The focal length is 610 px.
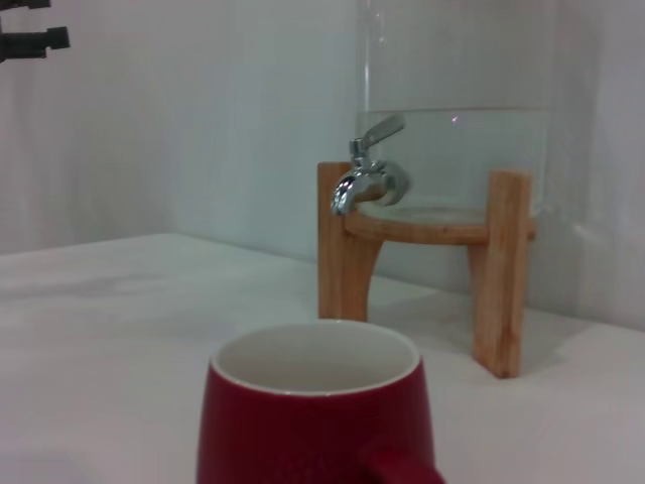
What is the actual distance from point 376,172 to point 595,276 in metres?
0.243

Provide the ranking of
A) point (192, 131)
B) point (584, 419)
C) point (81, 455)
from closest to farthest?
point (81, 455) → point (584, 419) → point (192, 131)

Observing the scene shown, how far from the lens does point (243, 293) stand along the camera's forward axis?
647mm

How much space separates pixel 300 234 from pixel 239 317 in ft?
0.852

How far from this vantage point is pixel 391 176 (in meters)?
0.440

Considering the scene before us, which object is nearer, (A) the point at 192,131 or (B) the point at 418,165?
(B) the point at 418,165

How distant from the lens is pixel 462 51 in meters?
0.427

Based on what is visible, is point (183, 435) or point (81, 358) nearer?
point (183, 435)

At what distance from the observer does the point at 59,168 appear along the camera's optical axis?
1.251 meters

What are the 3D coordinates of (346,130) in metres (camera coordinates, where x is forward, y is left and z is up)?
(0.727, -0.020, 0.137)

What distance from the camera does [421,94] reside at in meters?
0.434

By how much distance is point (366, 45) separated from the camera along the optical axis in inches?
17.85

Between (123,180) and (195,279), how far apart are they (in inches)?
18.66

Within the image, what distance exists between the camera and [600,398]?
15.76 inches

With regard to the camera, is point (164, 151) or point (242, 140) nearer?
point (242, 140)

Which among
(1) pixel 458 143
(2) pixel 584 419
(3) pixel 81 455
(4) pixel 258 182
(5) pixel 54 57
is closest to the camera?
(3) pixel 81 455

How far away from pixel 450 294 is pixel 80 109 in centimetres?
85.4

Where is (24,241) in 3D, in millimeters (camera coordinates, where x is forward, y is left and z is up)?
(1394, 689, 8)

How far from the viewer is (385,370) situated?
0.832ft

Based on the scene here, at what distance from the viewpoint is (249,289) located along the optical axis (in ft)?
2.186

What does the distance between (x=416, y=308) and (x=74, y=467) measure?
362 millimetres

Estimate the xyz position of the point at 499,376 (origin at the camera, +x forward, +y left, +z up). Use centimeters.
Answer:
(42.8, -11.8, -9.2)

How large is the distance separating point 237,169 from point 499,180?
21.11 inches
